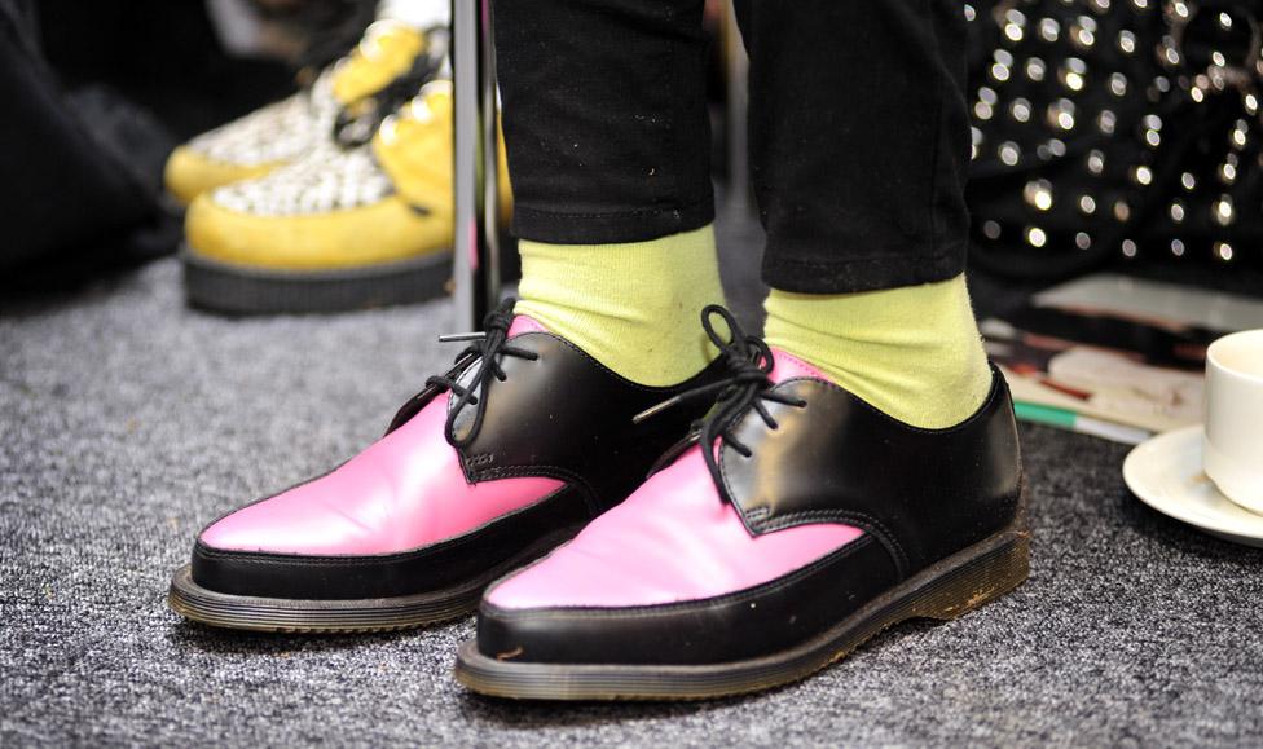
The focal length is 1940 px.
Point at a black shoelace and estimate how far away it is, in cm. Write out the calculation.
Position in the image: (730, 390)
Endpoints: (714, 483), (743, 330)
Apparent size = sqrt((743 - 714)^2 + (483 - 330)^2) = 156 px
Real size: about 6.2 cm
Depth = focal length * real size / apparent size = 1940 * 6.2 / 156 = 77.1 cm
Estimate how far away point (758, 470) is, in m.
0.77
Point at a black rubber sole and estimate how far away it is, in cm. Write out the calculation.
Position in the image: (774, 669)
Endpoints: (471, 688), (1026, 572)
Apparent size = sqrt((1026 - 471)^2 + (688 - 572)^2) = 567 px
Real size: about 22.3 cm
Depth = focal length * real size / apparent size = 1940 * 22.3 / 567 = 76.3 cm
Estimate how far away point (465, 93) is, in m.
1.03
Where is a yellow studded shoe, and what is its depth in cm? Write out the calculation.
Position in the image: (334, 223)
Endpoints: (186, 290), (502, 181)
Apparent size = sqrt((502 - 186)^2 + (290 - 181)^2) = 334 px
Real size: about 22.4 cm
Depth = focal length * real size / apparent size = 1940 * 22.4 / 334 = 130.1 cm
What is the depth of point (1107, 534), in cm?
90.0
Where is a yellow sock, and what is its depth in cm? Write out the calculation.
Position in the image: (890, 347)
Endpoints: (764, 305), (989, 375)
Apparent size = sqrt((989 - 764)^2 + (375 - 305)^2) = 236 px
Real size: about 9.6 cm
Depth = focal length * real size / apparent size = 1940 * 9.6 / 236 = 78.9 cm
